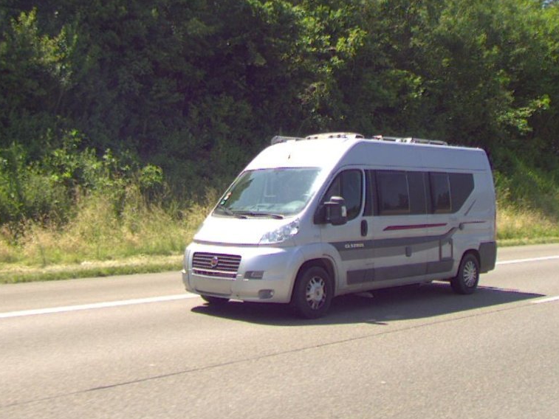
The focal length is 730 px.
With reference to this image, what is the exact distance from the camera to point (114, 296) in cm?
1104

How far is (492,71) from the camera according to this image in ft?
137

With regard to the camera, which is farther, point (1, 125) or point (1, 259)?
point (1, 125)

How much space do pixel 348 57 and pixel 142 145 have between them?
1297 cm

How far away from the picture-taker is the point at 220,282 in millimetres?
10249

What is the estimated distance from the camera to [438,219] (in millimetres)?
11864

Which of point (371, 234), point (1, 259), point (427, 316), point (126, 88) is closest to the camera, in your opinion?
point (427, 316)

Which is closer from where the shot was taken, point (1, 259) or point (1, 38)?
point (1, 259)

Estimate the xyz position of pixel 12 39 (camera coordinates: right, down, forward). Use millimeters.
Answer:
(-7931, -4875, 20896)

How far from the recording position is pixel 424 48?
39101 mm

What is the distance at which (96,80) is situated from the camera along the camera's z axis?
2355 centimetres

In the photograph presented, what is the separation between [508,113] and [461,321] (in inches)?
1484

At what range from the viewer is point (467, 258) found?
41.2ft

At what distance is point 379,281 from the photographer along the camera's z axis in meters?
10.8

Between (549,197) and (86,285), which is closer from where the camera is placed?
(86,285)

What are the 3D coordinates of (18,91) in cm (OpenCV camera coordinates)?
(-814, -357, 2201)

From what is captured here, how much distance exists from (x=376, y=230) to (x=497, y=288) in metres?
3.50

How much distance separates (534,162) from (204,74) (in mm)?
24552

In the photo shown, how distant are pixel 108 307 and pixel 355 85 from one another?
2718 cm

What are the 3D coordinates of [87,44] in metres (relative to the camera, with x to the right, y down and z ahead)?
(-6.47, -5.35, 23.97)

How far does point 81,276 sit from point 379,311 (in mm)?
6476

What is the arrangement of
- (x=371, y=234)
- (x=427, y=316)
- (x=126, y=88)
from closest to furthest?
(x=427, y=316), (x=371, y=234), (x=126, y=88)

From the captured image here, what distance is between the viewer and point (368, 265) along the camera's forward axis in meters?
10.6
